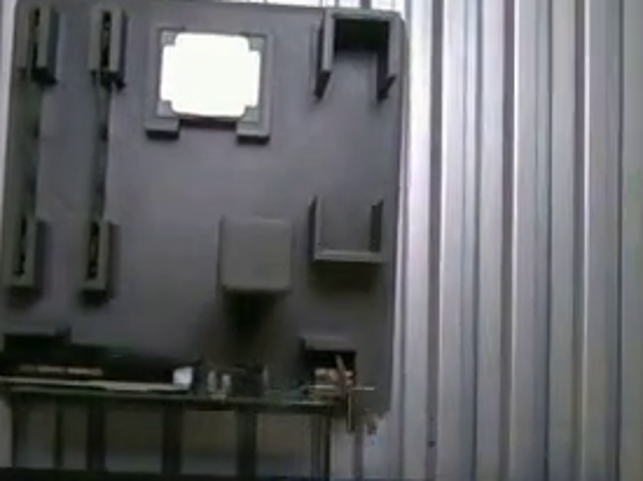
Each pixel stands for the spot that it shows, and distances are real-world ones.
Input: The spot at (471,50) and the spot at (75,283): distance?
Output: 24.6 centimetres
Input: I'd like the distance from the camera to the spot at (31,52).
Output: 46.0 centimetres
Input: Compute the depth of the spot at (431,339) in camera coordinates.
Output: 49.1 centimetres
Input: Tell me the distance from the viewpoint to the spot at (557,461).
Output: 48.8 centimetres
